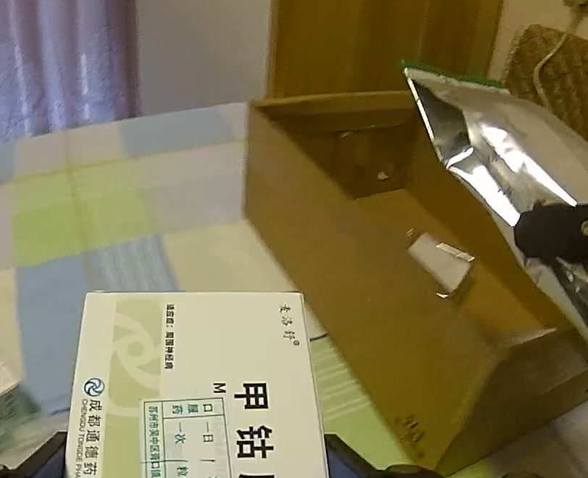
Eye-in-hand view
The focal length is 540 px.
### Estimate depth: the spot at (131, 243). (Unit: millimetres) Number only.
503

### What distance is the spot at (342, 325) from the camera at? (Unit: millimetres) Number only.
404

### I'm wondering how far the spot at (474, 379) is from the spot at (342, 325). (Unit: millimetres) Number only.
145

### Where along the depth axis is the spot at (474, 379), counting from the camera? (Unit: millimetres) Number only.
274

